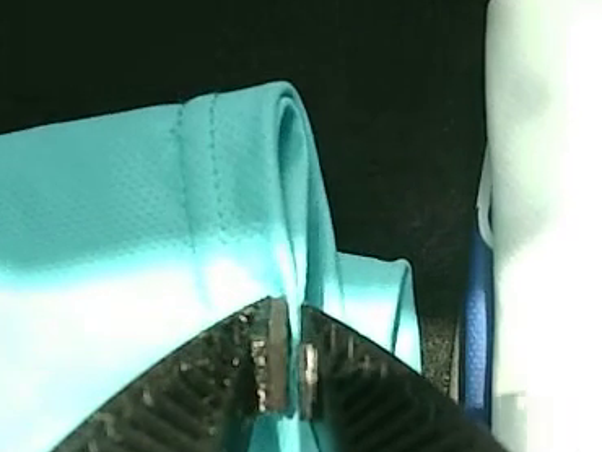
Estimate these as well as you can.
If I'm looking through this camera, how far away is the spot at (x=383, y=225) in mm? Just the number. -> 189
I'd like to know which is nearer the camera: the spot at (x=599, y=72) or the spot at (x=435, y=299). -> spot at (x=599, y=72)
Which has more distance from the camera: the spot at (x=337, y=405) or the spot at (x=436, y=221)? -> spot at (x=436, y=221)
